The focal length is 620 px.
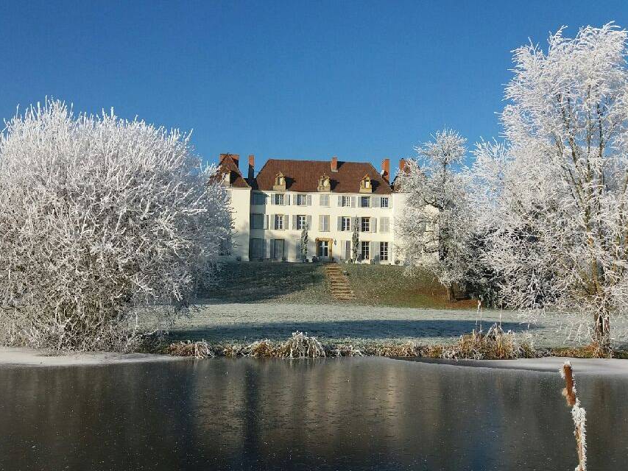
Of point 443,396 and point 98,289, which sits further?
point 98,289

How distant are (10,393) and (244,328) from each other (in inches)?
502

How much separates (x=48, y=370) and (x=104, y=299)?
2457mm

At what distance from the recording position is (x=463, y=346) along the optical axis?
58.3ft

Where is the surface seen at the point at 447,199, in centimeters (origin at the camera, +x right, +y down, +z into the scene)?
(896, -244, 4153)

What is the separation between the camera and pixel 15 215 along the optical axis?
1499cm

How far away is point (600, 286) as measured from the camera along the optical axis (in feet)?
56.4

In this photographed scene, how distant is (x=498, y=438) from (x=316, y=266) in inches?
1675

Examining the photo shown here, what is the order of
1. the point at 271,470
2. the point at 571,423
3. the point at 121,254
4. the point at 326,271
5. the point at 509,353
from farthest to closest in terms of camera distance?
the point at 326,271 > the point at 509,353 > the point at 121,254 > the point at 571,423 > the point at 271,470

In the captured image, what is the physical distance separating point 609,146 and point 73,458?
1596cm

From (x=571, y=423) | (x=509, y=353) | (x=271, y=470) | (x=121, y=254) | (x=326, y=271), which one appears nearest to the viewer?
(x=271, y=470)

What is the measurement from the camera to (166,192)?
52.5 feet

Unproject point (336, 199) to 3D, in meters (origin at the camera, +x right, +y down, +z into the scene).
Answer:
(2.30, -3.61, 62.64)

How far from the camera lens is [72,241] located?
14.7m

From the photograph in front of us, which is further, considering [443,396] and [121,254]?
[121,254]

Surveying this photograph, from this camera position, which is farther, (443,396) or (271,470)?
(443,396)

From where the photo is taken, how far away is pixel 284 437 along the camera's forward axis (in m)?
8.38

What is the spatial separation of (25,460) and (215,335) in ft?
44.5

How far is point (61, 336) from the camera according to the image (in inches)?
608

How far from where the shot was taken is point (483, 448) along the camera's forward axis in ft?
26.5

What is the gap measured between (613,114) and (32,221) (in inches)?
600

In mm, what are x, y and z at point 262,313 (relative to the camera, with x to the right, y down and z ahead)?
(-2631, 3999, 31508)

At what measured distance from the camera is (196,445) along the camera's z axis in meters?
7.87
